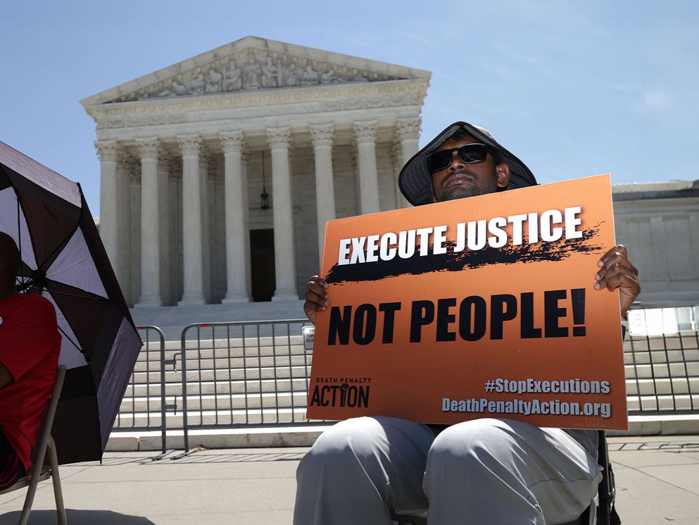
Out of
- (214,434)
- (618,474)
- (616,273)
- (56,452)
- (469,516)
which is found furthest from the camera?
(214,434)

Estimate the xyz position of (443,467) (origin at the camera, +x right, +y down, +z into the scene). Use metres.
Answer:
(0.28, 0.61, 1.72)

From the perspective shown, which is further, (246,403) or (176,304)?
(176,304)

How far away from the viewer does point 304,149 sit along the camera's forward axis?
3033 centimetres

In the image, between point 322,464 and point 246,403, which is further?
point 246,403

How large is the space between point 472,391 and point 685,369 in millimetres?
6448

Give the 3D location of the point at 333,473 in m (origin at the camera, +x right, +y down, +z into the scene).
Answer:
(-0.05, 0.67, 1.81)

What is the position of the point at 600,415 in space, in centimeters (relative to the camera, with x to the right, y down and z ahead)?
(82, 50, 191)

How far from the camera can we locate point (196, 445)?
7.05 metres

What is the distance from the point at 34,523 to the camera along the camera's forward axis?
3.60 meters

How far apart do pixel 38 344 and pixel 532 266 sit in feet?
7.31

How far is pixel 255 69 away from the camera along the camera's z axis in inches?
1088

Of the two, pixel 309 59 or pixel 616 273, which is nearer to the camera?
pixel 616 273

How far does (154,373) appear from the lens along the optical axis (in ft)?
34.7

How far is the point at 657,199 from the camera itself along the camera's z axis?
2158 cm

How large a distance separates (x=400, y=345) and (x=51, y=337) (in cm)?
169

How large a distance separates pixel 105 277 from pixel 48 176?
69 cm

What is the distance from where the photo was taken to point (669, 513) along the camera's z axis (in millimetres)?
3579

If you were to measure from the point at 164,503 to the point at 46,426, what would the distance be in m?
1.63

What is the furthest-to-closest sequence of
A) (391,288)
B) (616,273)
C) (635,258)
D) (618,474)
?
(635,258)
(618,474)
(391,288)
(616,273)

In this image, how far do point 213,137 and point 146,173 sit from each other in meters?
3.60

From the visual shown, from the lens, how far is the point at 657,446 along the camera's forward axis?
6194mm

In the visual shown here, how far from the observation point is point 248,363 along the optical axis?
10.6 metres
